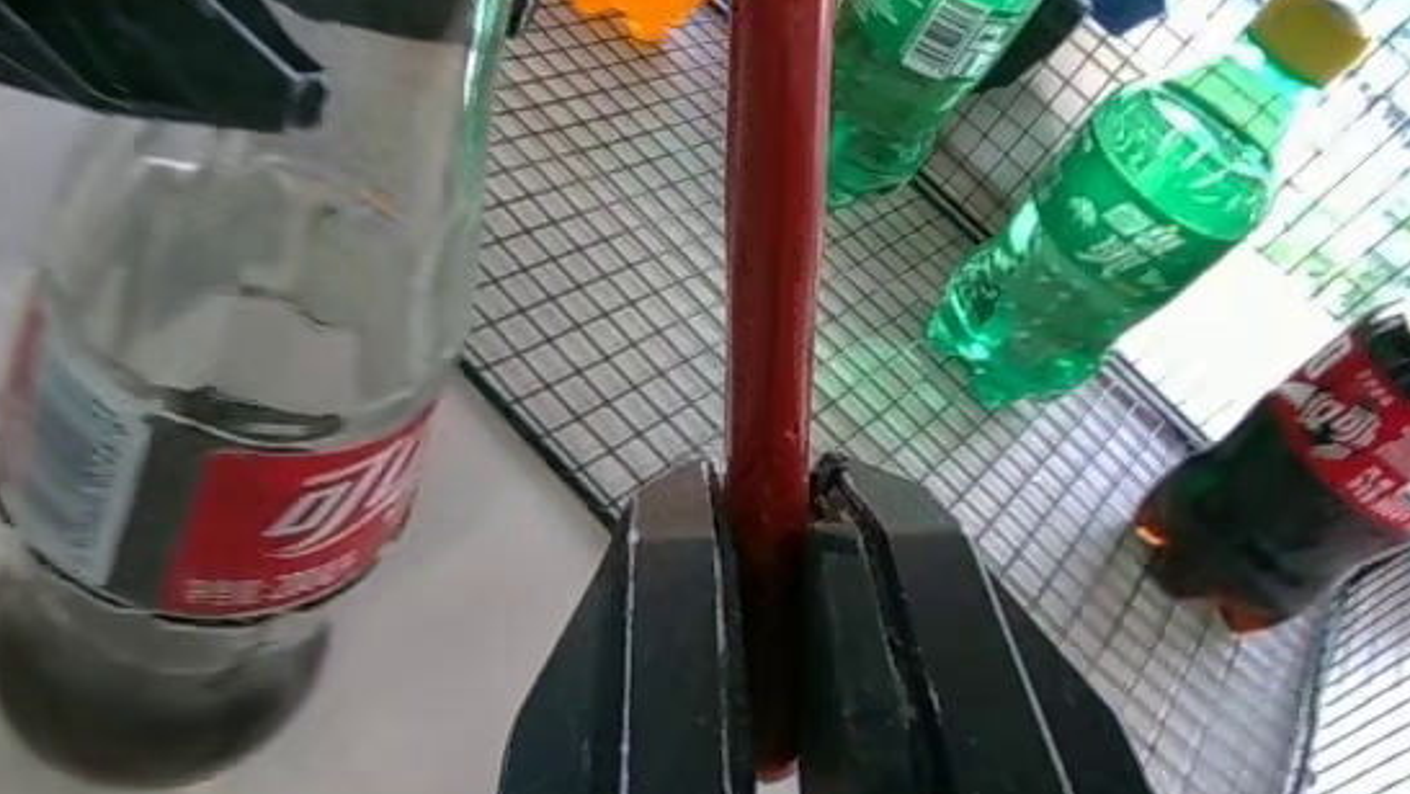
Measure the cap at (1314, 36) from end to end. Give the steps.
True size ~ 2.9 cm
Opposite edges: (1267, 1), (1351, 64)
Apparent size = sqrt((1351 - 1267)**2 + (64 - 1)**2) = 105 px
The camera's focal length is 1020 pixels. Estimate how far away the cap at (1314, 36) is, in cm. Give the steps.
Depth = focal length * true size / apparent size = 1020 * 2.9 / 105 = 28.2 cm
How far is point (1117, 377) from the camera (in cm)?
42.0
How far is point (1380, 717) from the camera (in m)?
0.342
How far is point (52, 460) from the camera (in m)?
0.127
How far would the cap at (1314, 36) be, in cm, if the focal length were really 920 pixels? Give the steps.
Depth = focal length * true size / apparent size = 920 * 2.9 / 105 = 25.4 cm
